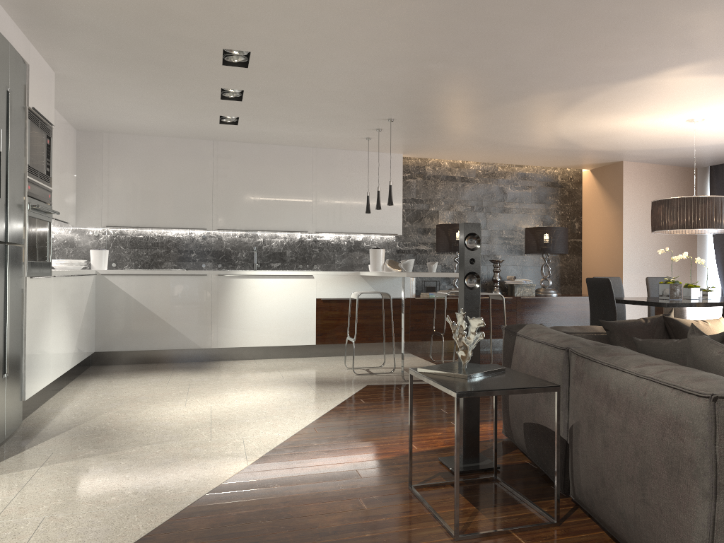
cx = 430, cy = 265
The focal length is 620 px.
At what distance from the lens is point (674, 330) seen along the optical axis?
11.7 feet

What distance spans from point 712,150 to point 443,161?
3367mm

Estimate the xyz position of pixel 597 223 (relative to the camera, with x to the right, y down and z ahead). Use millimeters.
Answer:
(2375, -599, 8822)

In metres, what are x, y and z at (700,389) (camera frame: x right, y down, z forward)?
(0.79, 0.37, 1.83)

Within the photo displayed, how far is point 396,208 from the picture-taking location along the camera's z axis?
7.89m

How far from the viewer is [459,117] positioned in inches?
236

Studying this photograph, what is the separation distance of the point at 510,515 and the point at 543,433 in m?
0.49

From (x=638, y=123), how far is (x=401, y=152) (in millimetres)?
2916

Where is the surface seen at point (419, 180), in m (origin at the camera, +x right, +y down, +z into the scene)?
(-0.14, -1.14, 8.36)

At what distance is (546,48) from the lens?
4.13 m

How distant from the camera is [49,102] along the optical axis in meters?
4.56

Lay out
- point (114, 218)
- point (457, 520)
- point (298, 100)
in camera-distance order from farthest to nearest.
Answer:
point (114, 218) → point (298, 100) → point (457, 520)

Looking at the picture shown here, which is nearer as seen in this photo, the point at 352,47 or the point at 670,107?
the point at 352,47

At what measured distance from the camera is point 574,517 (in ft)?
8.47

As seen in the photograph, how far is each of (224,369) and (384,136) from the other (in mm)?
3004

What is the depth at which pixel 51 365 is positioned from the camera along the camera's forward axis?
15.4 feet

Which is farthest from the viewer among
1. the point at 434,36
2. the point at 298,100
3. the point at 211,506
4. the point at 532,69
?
the point at 298,100

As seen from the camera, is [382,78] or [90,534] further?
[382,78]

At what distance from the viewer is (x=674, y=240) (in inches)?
341

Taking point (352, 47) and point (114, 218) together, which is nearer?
point (352, 47)

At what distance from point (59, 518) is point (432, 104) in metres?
4.20

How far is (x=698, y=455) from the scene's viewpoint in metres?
1.78

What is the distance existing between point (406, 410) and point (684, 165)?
19.7 ft
